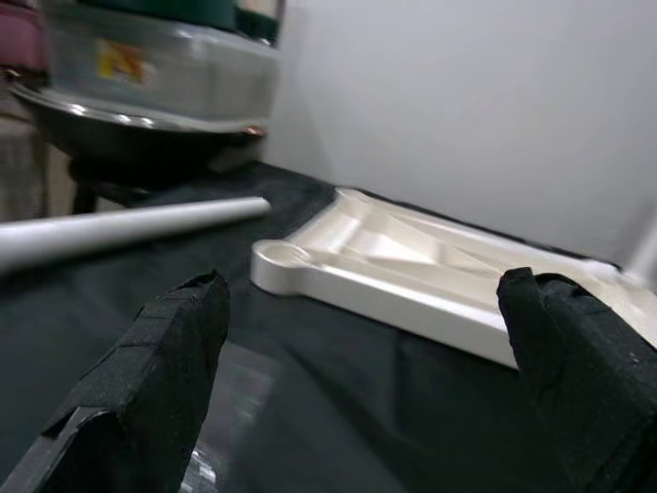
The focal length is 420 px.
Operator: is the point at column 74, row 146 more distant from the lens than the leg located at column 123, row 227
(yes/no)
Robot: yes
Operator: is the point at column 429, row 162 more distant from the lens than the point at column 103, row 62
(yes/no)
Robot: yes
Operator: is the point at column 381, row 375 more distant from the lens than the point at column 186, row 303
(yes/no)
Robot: yes
